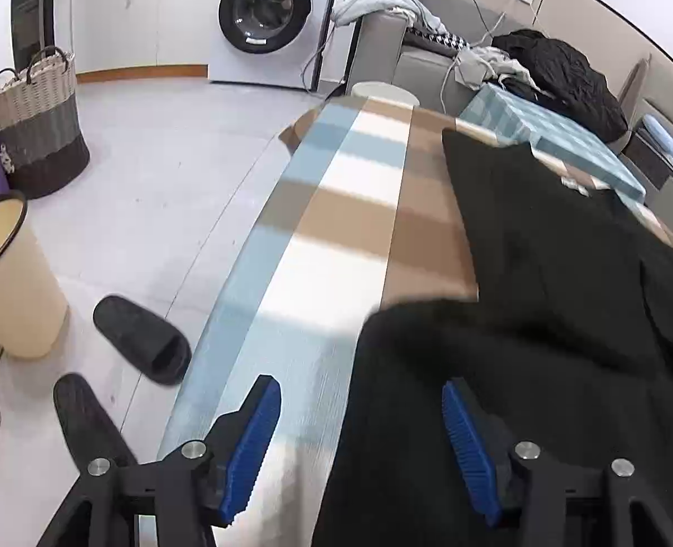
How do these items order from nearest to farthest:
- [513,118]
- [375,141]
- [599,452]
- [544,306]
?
[599,452] → [544,306] → [375,141] → [513,118]

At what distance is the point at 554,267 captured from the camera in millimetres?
258

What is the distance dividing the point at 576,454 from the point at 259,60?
2254mm

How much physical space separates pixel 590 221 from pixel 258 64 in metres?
2.072

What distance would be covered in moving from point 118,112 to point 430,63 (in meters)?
1.786

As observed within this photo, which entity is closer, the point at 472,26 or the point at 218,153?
the point at 218,153

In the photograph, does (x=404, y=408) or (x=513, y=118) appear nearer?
(x=404, y=408)

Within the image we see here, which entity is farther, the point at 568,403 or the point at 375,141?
the point at 375,141

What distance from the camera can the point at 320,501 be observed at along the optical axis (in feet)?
0.435

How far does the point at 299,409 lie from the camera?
16.4cm

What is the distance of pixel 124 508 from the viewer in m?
0.056

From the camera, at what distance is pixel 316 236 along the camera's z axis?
25.5cm

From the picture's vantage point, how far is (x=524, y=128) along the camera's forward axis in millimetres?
1038

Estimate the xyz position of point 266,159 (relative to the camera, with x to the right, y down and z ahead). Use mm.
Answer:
(-289, -463, 1316)

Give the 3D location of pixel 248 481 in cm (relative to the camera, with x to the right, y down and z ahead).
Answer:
(-2.4, 5.3, 7.4)

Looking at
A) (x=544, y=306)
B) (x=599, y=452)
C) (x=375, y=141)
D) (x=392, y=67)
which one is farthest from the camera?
(x=392, y=67)

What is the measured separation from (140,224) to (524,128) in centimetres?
137.2

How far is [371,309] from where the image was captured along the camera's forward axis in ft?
0.705

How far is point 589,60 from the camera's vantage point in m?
1.723

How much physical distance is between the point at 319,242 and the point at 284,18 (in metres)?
2.007

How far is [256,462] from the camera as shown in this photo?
0.272ft

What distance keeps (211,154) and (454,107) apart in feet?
4.186

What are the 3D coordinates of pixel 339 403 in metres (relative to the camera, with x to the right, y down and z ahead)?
(0.001, 0.068, 0.169)
